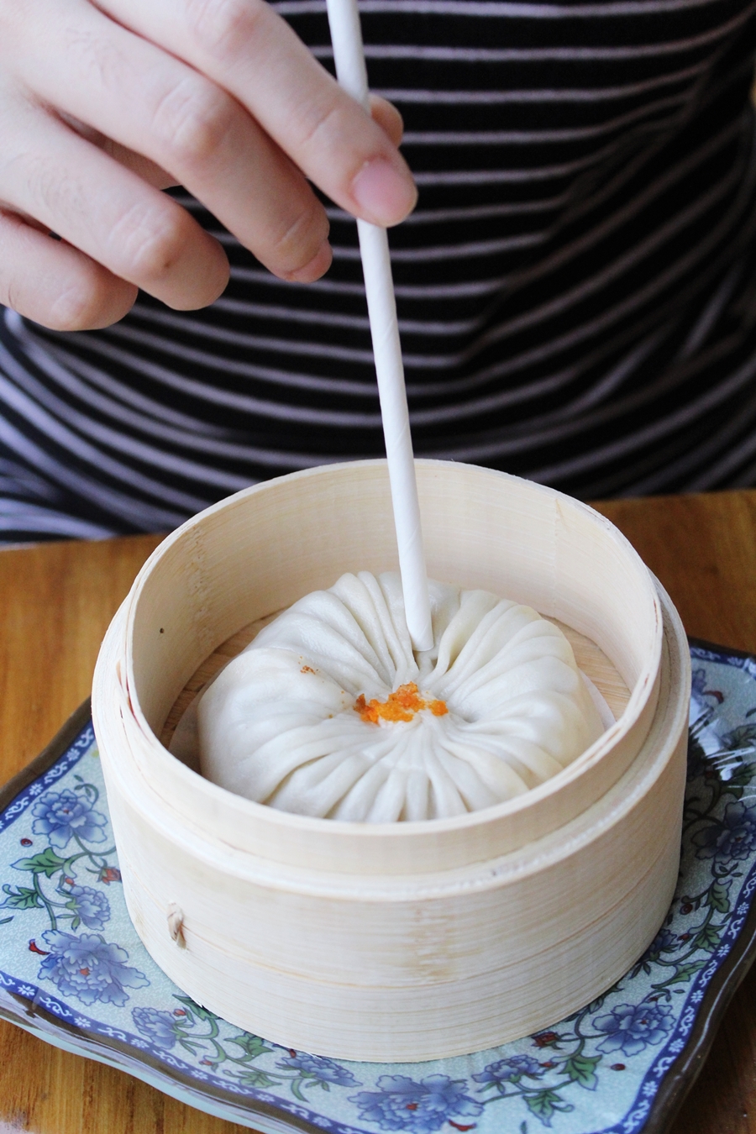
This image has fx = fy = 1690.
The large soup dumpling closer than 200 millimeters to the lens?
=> No.
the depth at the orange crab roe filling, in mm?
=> Around 459 millimeters.
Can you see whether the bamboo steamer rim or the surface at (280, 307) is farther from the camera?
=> The surface at (280, 307).
